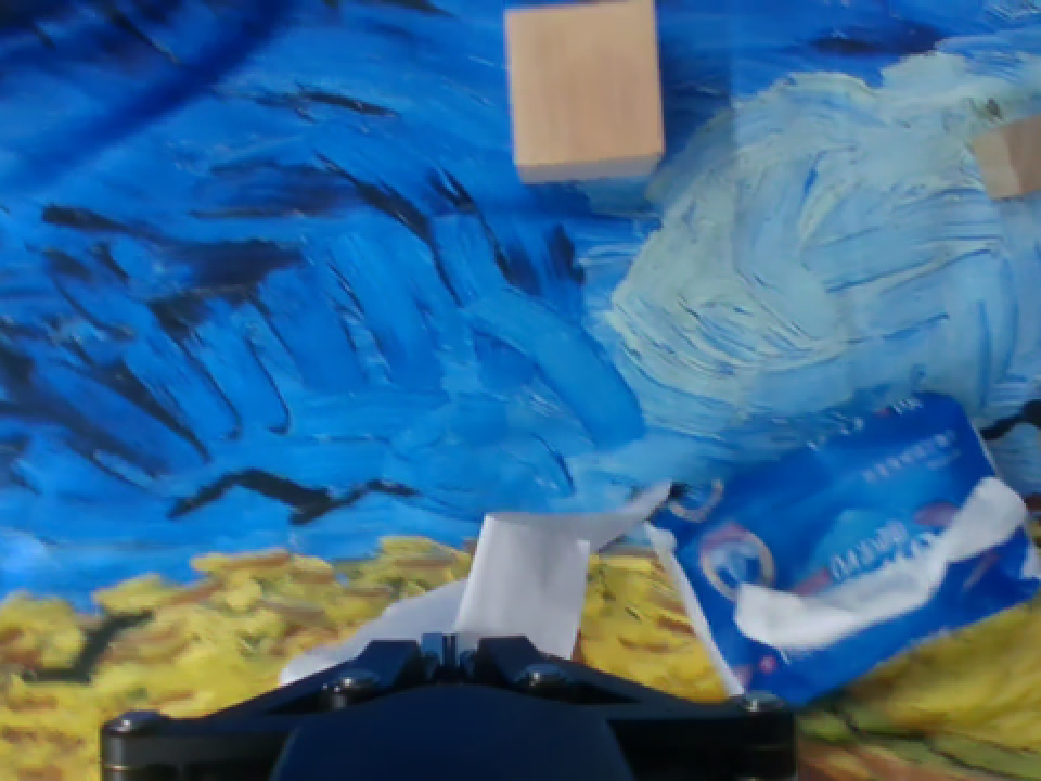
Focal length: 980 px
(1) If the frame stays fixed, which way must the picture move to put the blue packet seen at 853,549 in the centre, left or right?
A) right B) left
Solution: B
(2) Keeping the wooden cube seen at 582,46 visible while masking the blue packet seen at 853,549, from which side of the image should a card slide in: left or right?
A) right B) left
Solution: A
